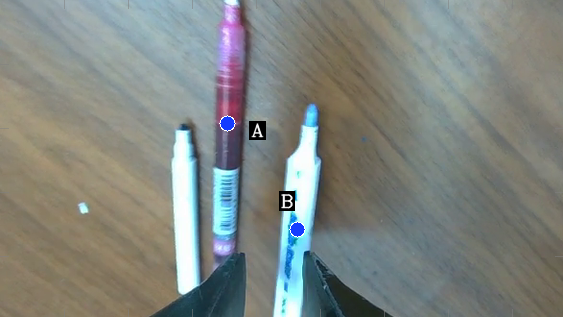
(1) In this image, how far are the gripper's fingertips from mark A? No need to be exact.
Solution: ~2 inches
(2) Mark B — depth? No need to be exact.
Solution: ~6 inches
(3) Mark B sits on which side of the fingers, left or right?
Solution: right
